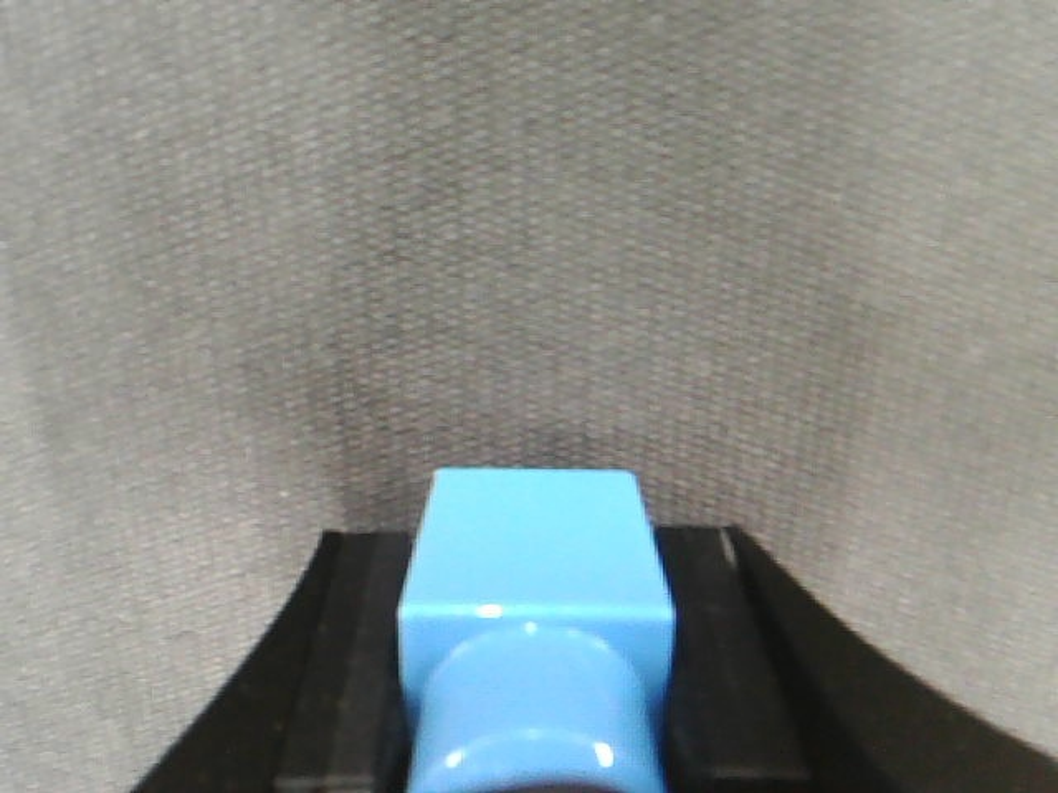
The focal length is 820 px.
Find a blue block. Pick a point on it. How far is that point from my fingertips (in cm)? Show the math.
Where the fingertips would meet: at (527, 573), depth ~ 12.0 cm
Blue block: at (538, 618), depth ~ 8.6 cm
Forward = object depth - fingertip depth = 8.6 - 12.0 = -3.4 cm
Right of the fingertips ~ 0.1 cm
Down from the fingertips ~ -0.4 cm
Total distance = sqrt(forward**2 + right**2 + down**2) = sqrt((-3.4)**2 + 0.1**2 + (-0.4)**2) = 3.4 cm
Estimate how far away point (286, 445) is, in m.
0.142
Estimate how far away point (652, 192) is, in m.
0.127
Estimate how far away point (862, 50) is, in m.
0.119
